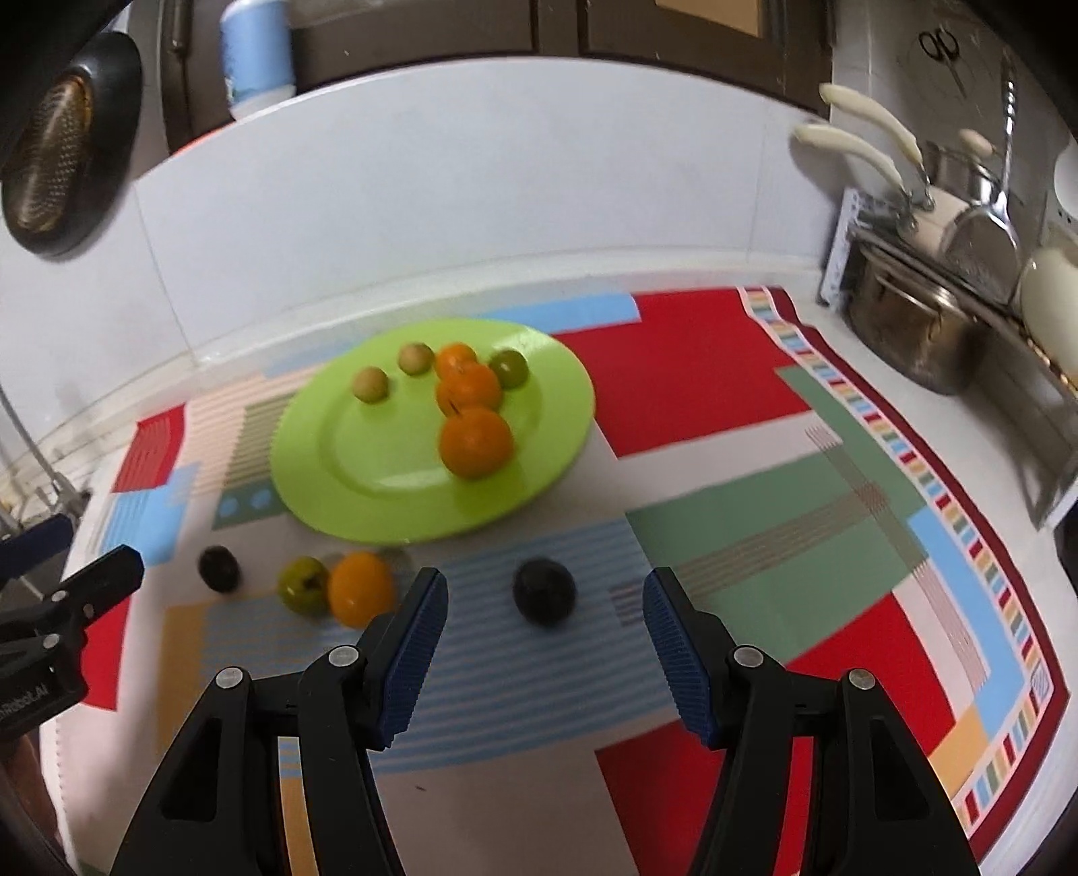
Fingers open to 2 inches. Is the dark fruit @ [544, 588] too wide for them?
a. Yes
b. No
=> b. No
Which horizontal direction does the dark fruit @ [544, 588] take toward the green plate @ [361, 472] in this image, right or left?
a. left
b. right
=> a. left
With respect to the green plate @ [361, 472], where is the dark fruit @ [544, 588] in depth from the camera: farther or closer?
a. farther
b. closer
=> b. closer
